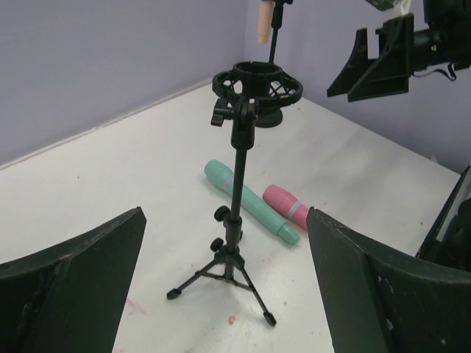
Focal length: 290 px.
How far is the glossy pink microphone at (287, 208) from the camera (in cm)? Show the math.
Physical span: about 4.0 cm
Opposite edges: (282, 215), (295, 198)
Apparent span = sqrt((295 - 282)^2 + (215 - 198)^2) = 21 px
Depth = focal length * physical span / apparent span = 290 * 4.0 / 21 = 55.2 cm
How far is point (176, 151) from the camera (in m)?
0.667
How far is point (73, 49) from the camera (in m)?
0.594
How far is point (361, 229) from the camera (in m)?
0.549
